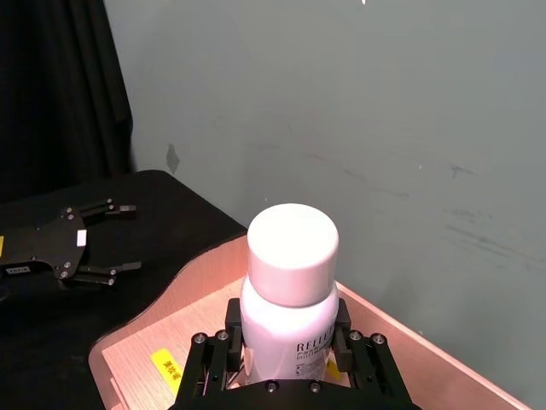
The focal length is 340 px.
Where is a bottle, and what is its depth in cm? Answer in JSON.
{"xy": [288, 292], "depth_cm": 11.8}
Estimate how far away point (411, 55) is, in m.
0.315
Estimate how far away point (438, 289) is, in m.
0.365
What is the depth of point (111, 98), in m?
0.871
